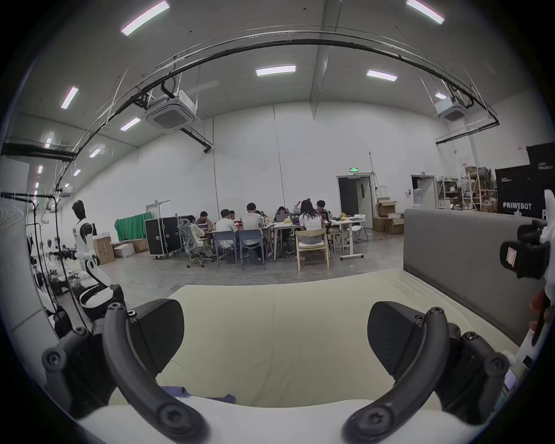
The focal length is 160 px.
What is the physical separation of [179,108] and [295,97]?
4.84m

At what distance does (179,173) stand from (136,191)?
3.06 m

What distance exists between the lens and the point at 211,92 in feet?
14.01

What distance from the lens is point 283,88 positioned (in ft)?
15.44

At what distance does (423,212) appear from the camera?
0.86m

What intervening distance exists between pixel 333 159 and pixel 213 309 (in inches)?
243.93

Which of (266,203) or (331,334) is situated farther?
(266,203)

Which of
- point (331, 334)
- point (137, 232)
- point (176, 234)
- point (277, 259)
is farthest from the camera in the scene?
point (137, 232)

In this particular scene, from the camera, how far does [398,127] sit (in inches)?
210.94

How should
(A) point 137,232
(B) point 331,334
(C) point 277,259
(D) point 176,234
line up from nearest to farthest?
(B) point 331,334 < (C) point 277,259 < (D) point 176,234 < (A) point 137,232

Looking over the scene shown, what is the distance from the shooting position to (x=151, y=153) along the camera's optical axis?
6.15 metres

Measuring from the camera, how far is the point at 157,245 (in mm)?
4224

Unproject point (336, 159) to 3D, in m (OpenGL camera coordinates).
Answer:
(2.225, 2.396, -5.731)

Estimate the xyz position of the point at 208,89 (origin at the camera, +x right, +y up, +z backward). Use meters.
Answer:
(-2.348, 4.541, -4.057)

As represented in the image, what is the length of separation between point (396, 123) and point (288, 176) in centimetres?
584.8

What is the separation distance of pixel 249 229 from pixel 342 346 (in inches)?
104.53

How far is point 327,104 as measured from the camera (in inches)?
217.20

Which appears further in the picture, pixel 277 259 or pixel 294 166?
pixel 294 166

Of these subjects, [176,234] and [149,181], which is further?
[149,181]

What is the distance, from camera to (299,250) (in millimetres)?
2864

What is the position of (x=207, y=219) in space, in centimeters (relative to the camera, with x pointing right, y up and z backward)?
(-206.1, 8.9, -459.9)

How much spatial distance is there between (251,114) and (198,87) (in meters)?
2.50

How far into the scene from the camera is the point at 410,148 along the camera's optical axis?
5.42 m
